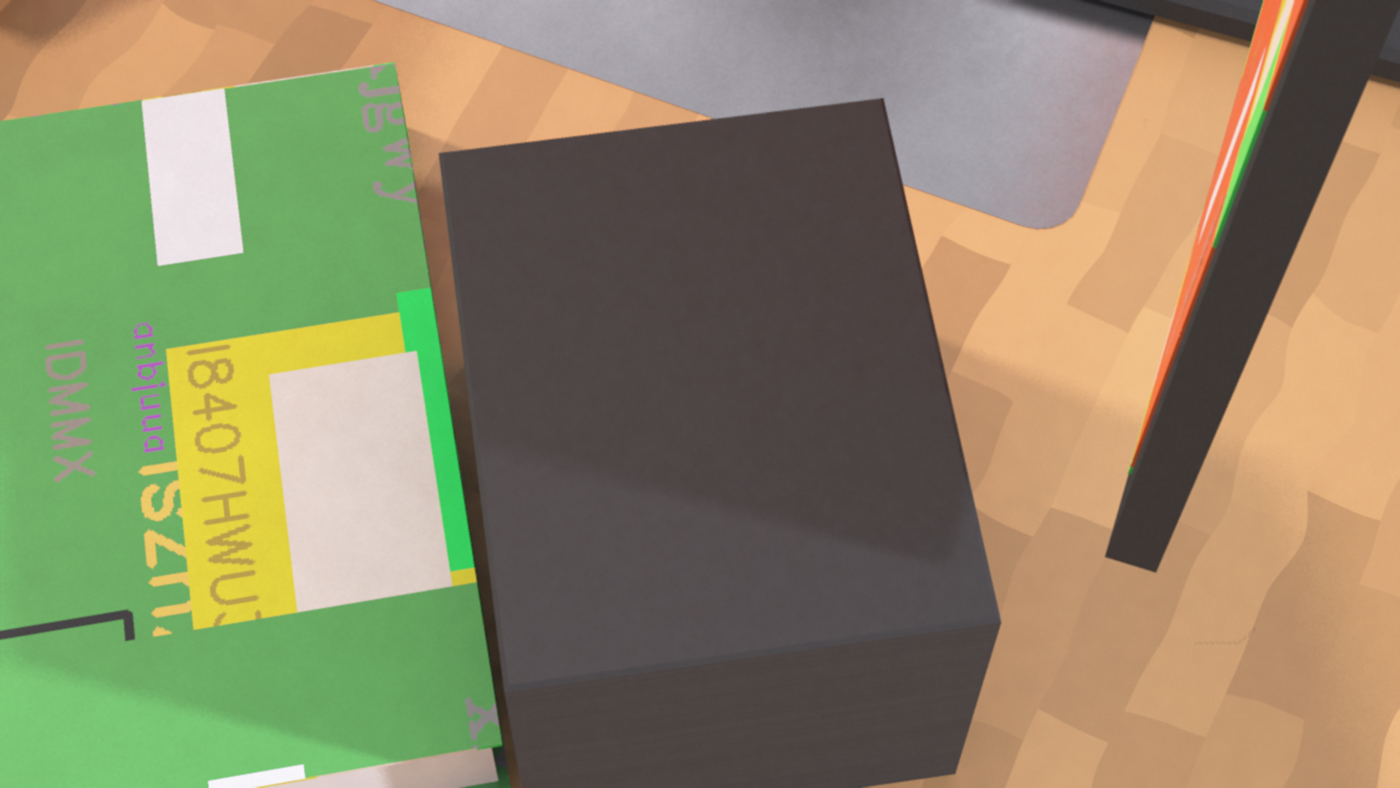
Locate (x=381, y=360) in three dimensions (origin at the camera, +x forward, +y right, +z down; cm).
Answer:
(46.1, -6.0, -0.6)

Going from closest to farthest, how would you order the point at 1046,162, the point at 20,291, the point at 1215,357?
the point at 1215,357, the point at 20,291, the point at 1046,162

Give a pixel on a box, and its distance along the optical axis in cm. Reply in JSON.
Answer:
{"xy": [717, 457], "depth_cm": 39.5}

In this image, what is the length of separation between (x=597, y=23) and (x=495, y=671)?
149mm

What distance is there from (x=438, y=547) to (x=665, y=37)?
138mm

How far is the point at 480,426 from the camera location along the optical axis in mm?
398

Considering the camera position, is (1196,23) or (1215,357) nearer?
(1215,357)

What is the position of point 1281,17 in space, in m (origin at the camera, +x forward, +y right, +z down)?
(0.306, 0.073, -0.047)

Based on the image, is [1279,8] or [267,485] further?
[267,485]

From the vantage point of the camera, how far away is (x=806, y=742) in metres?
0.420

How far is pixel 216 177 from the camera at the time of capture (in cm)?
47.9

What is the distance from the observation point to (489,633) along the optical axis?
46.2 centimetres

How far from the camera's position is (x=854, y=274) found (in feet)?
1.350

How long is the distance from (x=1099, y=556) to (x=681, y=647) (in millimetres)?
120

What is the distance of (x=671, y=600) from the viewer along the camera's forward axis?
1.260 ft

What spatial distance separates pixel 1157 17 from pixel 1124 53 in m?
0.013

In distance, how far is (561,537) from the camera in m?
0.389

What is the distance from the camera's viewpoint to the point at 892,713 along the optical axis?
41.4 centimetres
